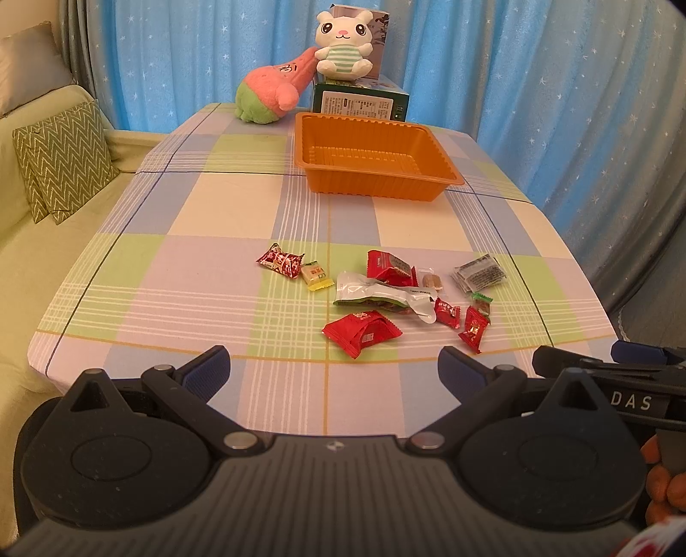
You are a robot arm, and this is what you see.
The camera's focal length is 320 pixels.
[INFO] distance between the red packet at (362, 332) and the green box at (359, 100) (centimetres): 52.1
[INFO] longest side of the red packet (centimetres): 5.7
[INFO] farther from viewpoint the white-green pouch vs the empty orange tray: empty orange tray
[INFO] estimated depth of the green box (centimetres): 60.6
